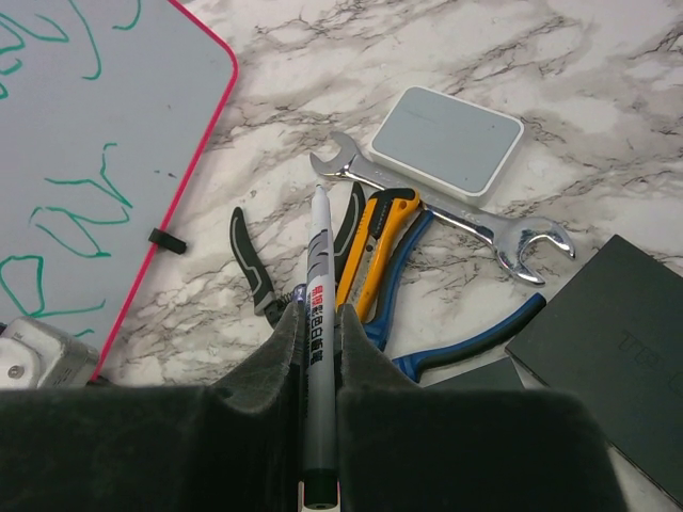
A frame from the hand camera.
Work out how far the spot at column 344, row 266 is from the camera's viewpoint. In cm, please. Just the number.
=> 33.0
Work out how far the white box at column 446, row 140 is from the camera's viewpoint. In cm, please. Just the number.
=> 31.8
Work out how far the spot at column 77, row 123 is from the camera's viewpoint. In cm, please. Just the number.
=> 33.1
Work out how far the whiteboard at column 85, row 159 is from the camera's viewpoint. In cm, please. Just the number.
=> 33.8
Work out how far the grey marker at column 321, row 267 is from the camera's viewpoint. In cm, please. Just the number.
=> 15.1
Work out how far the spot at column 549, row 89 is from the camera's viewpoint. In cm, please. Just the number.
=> 32.7
